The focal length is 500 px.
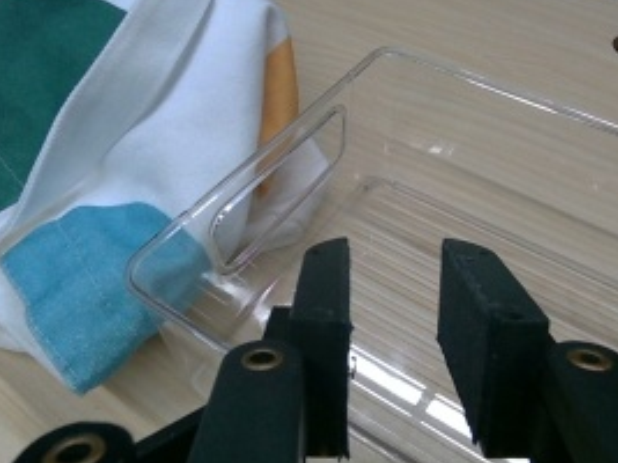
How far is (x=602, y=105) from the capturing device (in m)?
0.323

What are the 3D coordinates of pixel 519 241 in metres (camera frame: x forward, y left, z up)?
(0.248, -0.107, -0.005)

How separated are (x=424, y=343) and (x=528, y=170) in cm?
11.1

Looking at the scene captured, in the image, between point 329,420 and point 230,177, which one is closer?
point 329,420

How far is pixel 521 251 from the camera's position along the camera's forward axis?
0.244 m

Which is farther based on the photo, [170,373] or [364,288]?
[364,288]

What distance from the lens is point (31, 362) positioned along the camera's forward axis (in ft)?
0.711

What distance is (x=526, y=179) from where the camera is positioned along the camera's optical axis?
0.880 feet

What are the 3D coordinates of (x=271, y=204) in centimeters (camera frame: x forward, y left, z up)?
(22.5, 1.6, 1.2)

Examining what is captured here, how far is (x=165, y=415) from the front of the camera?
0.198 meters

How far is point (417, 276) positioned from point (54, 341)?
0.496 feet

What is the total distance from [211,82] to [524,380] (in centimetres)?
16.0

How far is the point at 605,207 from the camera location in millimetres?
252

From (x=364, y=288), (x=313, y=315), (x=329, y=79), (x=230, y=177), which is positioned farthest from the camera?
(x=329, y=79)

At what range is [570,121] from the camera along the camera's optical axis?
19.4 centimetres

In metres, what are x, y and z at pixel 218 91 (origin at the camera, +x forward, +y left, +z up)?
(0.194, 0.033, 0.052)

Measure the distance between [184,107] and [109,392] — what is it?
11.6 cm

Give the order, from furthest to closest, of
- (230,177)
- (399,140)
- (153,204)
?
(399,140), (153,204), (230,177)

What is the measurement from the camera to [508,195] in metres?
0.271

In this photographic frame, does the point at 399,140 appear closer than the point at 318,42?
Yes

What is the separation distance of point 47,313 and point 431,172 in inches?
7.93

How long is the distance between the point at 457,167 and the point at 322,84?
11.5 cm

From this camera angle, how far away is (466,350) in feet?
0.273
